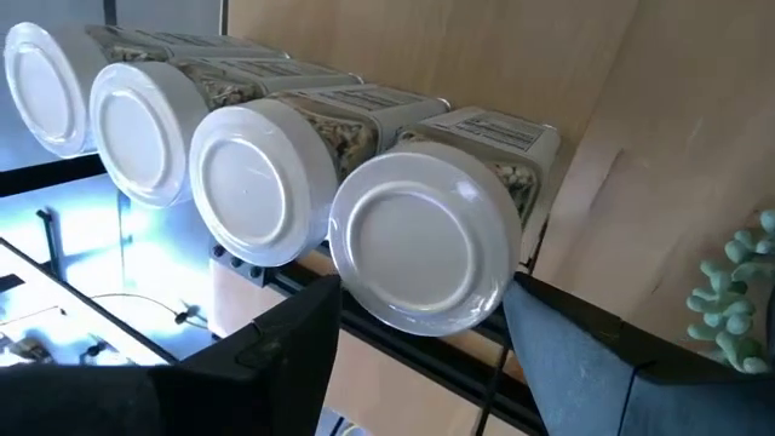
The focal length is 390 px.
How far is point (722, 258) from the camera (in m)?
0.186
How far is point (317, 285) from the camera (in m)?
0.095
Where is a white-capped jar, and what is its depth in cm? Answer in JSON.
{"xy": [281, 144], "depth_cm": 9.6}
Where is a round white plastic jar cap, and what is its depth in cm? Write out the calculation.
Pixel: (426, 228)
Opposite edges: (338, 194), (508, 279)
Size in the image = √((508 - 338)² + (279 - 194)²) = 190 px
Actual size ≈ 4.4 cm
Depth = focal length · actual size / size in the image = 390 · 4.4 / 190 = 9.0 cm
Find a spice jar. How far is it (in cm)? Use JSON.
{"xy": [154, 97], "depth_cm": 10.9}
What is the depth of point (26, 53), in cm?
12.7
